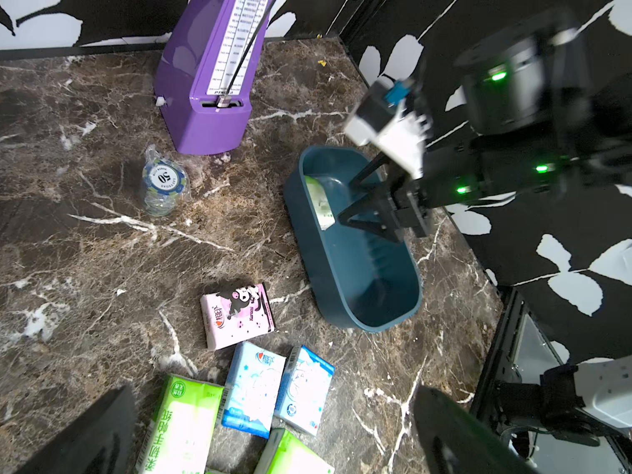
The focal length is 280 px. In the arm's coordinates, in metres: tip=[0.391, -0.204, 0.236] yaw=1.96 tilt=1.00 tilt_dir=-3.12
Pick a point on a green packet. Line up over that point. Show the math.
Green packet: at (174, 456)
Going straight down, the gripper lands at: (174, 390)
Gap right in the picture ≈ 0.006 m
Gap up in the picture ≈ -0.046 m
Picture right, in the arm's axes = (cos(yaw), sin(yaw)) = (cos(1.96), sin(1.96)) = (-0.379, 0.925)
Picture up, in the arm's axes = (-sin(yaw), cos(yaw)) = (-0.925, -0.379)
Move = gap right * picture right + gap up * picture up = 0.006 * (-0.379, 0.925) + (-0.046) * (-0.925, -0.379) = (0.040, 0.023) m
New position = tip + move = (0.391, -0.204) + (0.040, 0.023) = (0.431, -0.181) m
Length of the move = sqrt(0.040^2 + 0.023^2) = 0.046 m
Lined up to begin with (within 0.02 m)? 0.046 >= 0.02, so no
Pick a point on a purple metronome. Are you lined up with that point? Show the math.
Purple metronome: at (210, 58)
Going straight down, the gripper lands at: (174, 390)
Gap right in the picture ≈ -0.023 m (measured in the arm's xy plane; from this camera angle, the point appears right of the landing spot)
Gap up in the picture ≈ 0.281 m
Picture right, in the arm's axes = (cos(yaw), sin(yaw)) = (cos(1.96), sin(1.96)) = (-0.379, 0.925)
Picture up, in the arm's axes = (-sin(yaw), cos(yaw)) = (-0.925, -0.379)
Move = gap right * picture right + gap up * picture up = -0.023 * (-0.379, 0.925) + 0.281 * (-0.925, -0.379) = (-0.251, -0.128) m
New position = tip + move = (0.391, -0.204) + (-0.251, -0.128) = (0.140, -0.332) m
Length of the move = sqrt((-0.251)^2 + (-0.128)^2) = 0.282 m
Lined up (within 0.02 m)? 0.282 >= 0.02, so no
